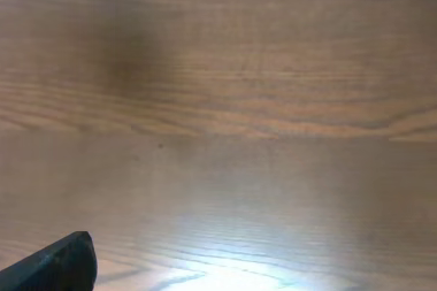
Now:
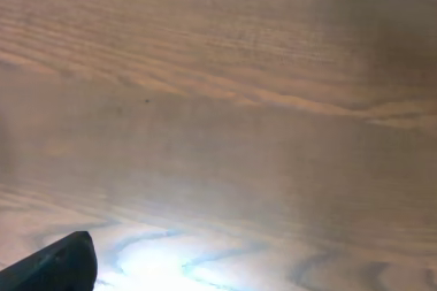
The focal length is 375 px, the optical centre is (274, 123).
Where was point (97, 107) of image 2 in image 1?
[116, 158]
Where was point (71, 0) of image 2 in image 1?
[80, 55]
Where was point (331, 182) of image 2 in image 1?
[356, 209]
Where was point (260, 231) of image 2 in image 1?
[287, 268]
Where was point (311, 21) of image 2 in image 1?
[315, 38]
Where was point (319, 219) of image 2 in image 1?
[347, 250]
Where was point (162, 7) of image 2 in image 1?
[164, 48]
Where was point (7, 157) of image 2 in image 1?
[43, 215]
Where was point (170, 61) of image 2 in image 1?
[178, 102]
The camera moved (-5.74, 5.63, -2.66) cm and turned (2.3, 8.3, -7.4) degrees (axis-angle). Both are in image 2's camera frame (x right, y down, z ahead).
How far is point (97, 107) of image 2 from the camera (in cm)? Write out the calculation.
Match in image 1: (116, 158)
Lens distortion: small
Without the rotation = (116, 158) rotated by (-2.3, -8.3, 7.4) degrees = (42, 150)
Parallax in x = 42 - 97 = -55 px
Pixels from centre = 42 - 274 = -232 px
Depth = (focal length * move right - pixels from centre * move ahead) / parallax = (375 * (-5.74) - (-232) * (-2.66)) / (-55) = (-2152.5 - 617.12) / (-55) = -2769.62 / (-55) = 50.4 cm
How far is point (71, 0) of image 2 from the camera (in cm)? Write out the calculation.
Match in image 1: (80, 55)
Lens distortion: small
Without the rotation = (80, 55) rotated by (-2.3, -8.3, 7.4) degrees = (18, 35)
Parallax in x = 18 - 71 = -53 px
Pixels from centre = 18 - 274 = -256 px
Depth = (focal length * move right - pixels from centre * move ahead) / parallax = (375 * (-5.74) - (-256) * (-2.66)) / (-53) = (-2152.5 - 680.96) / (-53) = -2833.46 / (-53) = 53.5 cm
